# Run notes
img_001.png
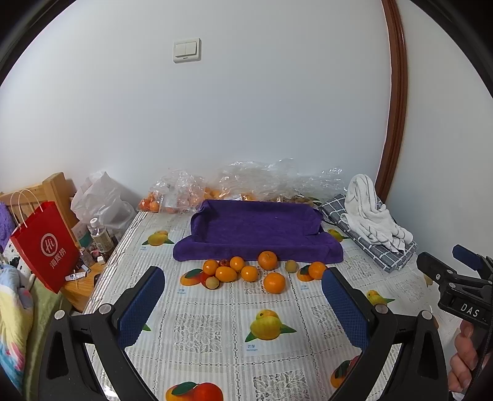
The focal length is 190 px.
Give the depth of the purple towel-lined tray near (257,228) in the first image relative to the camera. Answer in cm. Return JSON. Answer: {"answer_cm": 51.6}
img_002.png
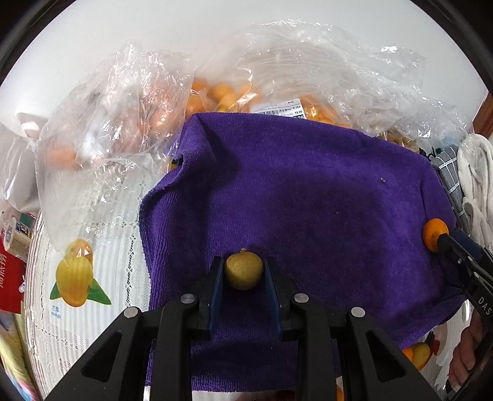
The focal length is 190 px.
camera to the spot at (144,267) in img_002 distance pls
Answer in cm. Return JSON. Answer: {"answer_cm": 12.7}
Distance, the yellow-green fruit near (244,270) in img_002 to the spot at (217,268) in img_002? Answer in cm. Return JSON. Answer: {"answer_cm": 1.7}
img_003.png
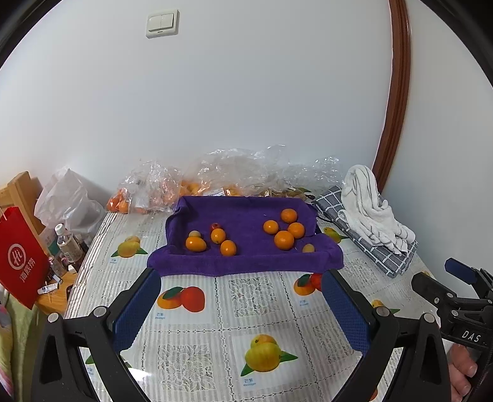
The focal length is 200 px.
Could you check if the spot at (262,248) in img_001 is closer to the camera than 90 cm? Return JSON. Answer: {"answer": true}
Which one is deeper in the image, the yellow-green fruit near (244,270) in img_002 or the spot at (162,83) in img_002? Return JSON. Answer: {"answer": "spot at (162,83) in img_002"}
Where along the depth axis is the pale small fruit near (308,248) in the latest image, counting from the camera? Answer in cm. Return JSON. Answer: {"answer_cm": 38.8}
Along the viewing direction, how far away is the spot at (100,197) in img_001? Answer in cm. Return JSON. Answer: {"answer_cm": 50.1}
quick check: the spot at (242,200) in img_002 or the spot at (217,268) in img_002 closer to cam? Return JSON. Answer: {"answer": "spot at (217,268) in img_002"}
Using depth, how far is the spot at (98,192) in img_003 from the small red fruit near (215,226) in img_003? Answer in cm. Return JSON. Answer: {"answer_cm": 49.2}
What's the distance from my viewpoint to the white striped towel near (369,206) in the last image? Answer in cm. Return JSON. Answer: {"answer_cm": 43.3}
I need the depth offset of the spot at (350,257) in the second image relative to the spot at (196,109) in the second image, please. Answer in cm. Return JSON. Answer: {"answer_cm": -2.5}
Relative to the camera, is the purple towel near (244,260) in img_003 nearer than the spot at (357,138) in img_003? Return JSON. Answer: {"answer": true}
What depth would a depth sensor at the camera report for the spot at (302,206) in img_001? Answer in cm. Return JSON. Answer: {"answer_cm": 57.5}
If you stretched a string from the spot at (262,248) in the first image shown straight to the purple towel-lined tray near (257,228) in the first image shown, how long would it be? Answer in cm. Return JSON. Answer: {"answer_cm": 11.6}
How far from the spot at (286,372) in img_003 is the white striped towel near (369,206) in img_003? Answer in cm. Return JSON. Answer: {"answer_cm": 42.2}
